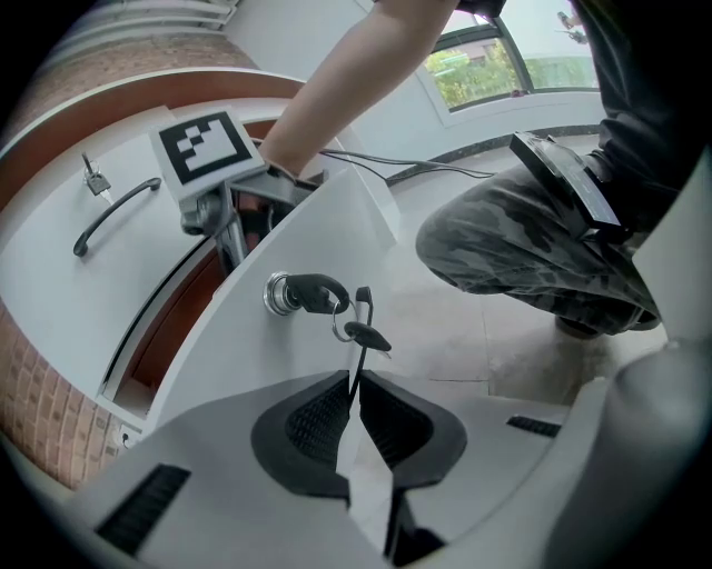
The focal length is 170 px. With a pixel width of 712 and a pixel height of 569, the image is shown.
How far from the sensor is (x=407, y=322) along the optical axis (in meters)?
0.482

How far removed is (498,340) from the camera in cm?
30.8

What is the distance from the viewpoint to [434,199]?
930 millimetres

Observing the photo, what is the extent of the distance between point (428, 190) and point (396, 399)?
52.61 inches

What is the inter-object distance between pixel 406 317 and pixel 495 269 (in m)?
0.349

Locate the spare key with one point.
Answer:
(365, 333)

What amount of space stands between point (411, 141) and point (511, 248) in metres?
1.692

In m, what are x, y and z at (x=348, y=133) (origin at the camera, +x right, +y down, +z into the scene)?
(-0.039, -0.803, 0.711)

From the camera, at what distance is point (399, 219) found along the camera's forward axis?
0.973 m

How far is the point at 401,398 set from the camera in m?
0.068

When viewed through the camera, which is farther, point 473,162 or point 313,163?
point 473,162

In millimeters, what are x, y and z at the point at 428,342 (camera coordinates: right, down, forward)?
(189, 150, 406)

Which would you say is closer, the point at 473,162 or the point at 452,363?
the point at 452,363

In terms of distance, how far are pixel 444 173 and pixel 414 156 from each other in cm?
38.0

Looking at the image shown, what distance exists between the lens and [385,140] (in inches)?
49.95

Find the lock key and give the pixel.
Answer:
[317, 292]

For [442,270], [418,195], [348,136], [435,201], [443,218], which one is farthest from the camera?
[418,195]

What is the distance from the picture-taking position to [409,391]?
7.3 centimetres

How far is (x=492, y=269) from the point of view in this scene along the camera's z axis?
0.562ft
